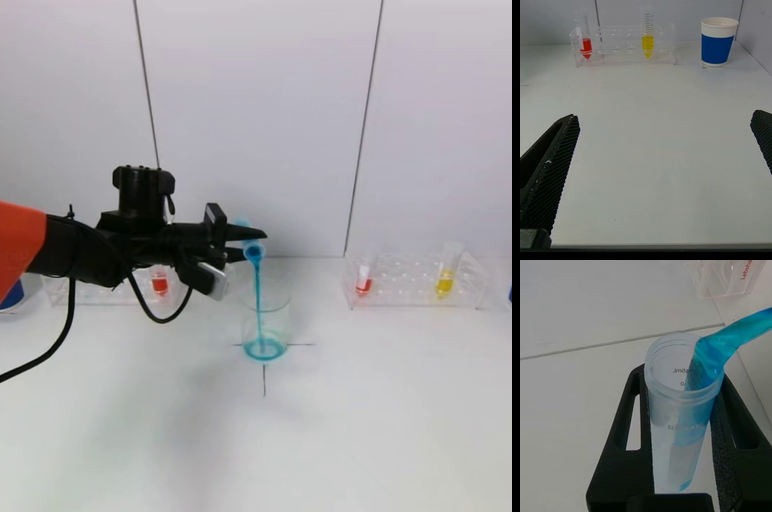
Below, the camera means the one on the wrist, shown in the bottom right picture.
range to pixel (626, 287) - 44.8 cm
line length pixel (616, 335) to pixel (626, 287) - 10.7 cm
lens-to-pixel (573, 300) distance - 43.4 cm
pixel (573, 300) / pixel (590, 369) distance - 14.0 cm
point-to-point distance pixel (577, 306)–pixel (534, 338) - 9.0 cm
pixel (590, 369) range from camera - 38.2 cm
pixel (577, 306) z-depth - 42.8 cm
